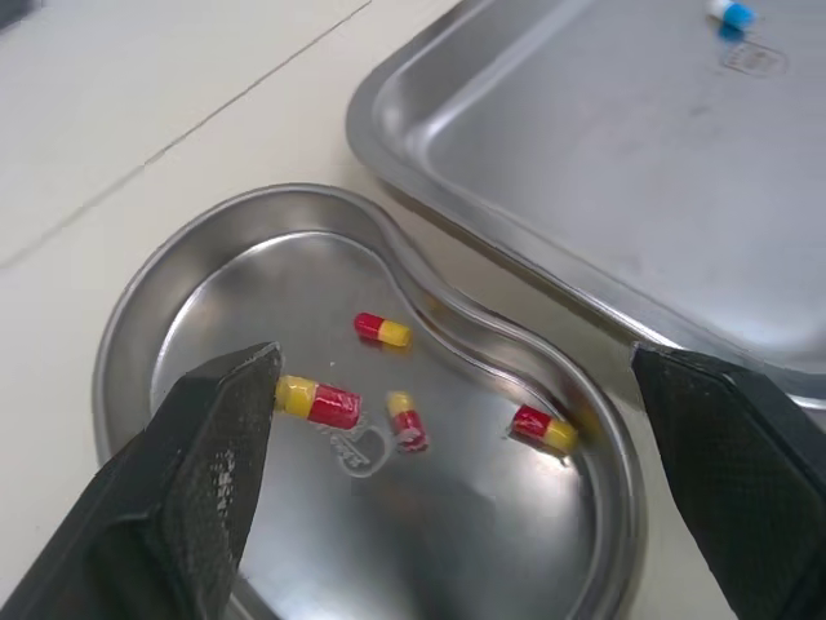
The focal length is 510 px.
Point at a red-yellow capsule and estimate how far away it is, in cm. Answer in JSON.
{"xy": [408, 429], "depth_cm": 15.0}
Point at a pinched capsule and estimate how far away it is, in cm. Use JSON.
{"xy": [374, 328], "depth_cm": 16.7}
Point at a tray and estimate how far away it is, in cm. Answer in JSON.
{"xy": [480, 528], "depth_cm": 13.4}
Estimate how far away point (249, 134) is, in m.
0.233
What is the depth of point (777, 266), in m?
0.160
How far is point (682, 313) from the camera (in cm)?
15.7
